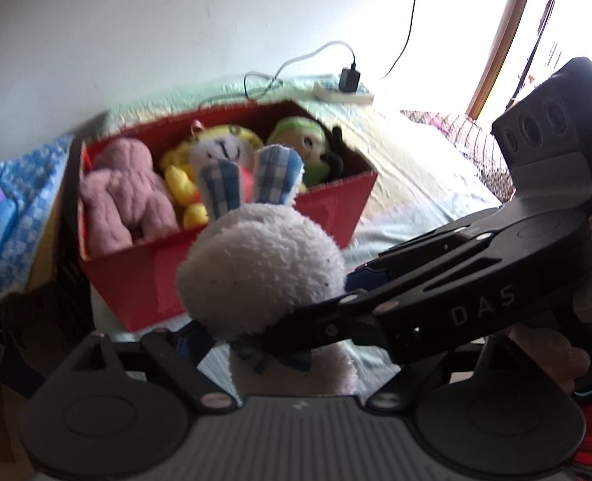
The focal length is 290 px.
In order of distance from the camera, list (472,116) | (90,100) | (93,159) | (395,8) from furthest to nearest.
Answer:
(472,116)
(395,8)
(90,100)
(93,159)

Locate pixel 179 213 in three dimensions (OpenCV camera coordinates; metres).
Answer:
(-0.116, -0.028, 0.272)

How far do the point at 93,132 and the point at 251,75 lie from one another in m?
0.464

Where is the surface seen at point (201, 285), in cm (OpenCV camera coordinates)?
(-4.1, 1.9, 12.1)

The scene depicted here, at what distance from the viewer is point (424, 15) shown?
74.3 cm

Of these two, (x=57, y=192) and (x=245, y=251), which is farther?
(x=57, y=192)

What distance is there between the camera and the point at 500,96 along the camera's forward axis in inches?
47.68

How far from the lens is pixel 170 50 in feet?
1.799

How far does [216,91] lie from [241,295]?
705mm

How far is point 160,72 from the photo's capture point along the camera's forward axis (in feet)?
1.902

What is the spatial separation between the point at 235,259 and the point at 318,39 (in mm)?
851

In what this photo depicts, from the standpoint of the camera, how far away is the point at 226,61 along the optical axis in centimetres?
64.9

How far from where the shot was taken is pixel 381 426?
0.050 metres

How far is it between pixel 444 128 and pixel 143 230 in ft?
4.005

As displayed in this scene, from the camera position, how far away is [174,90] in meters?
0.641

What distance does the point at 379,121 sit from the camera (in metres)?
0.671

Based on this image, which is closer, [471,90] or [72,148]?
[72,148]
